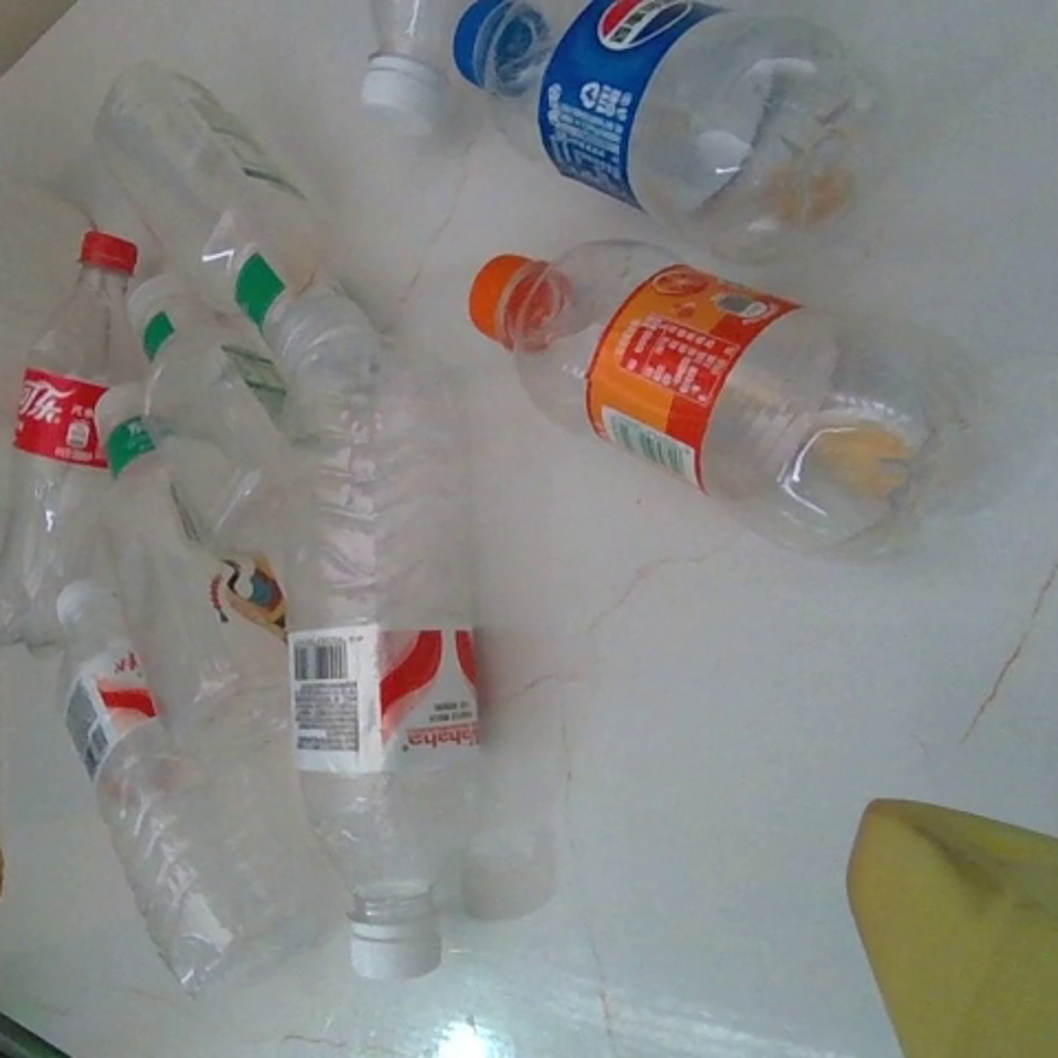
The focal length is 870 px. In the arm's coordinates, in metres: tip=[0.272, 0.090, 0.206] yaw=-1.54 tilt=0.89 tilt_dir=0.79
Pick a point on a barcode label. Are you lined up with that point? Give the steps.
Barcode label: pixel (640, 439)
Going straight down, the gripper lands at: (877, 722)
Error right in the picture ~ -0.045 m
Error up in the picture ~ 0.078 m
Picture right, in the arm's axes = (cos(yaw), sin(yaw)) = (cos(-1.54), sin(-1.54)) = (0.031, -1.000)
Picture up, in the arm's axes = (-sin(yaw), cos(yaw)) = (1.000, 0.031)
Move = error right * picture right + error up * picture up = -0.045 * (0.031, -1.000) + 0.078 * (1.000, 0.031) = (0.077, 0.047) m
New position = tip + move = (0.272, 0.090) + (0.077, 0.047) = (0.349, 0.137) m
Distance to move = sqrt(0.077**2 + 0.047**2) = 0.090 m
Lined up (within 0.02 m)? 0.090 >= 0.02, so no
